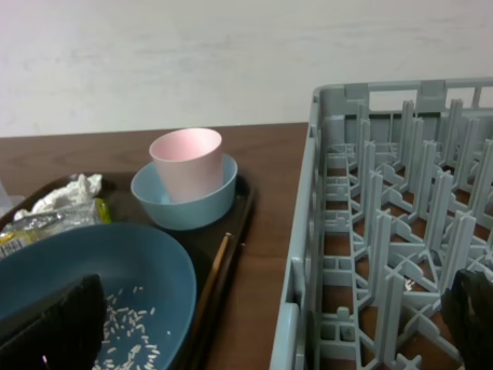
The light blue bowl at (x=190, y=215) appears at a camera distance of 36.1 cm.
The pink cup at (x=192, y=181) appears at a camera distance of 35.5 cm.
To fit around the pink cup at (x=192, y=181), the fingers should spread 6.8 cm.
